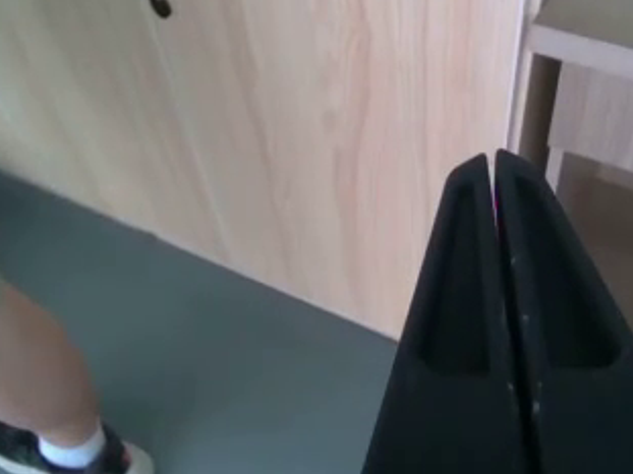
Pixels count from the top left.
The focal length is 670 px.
In terms of depth, which comes first from the camera: pixel (324, 60) or pixel (21, 163)?
Pixel (324, 60).
how far away is pixel (196, 167) from pixel (21, 163)
Use m.
0.435 m.
What depth would a depth sensor at the camera report for pixel (255, 308) (m)?
1.143 m.
Of pixel (481, 25) and pixel (247, 178), which lies nearer to the camera?
Pixel (481, 25).
Pixel (110, 324) is how far from the camera (m)?
1.174 m.
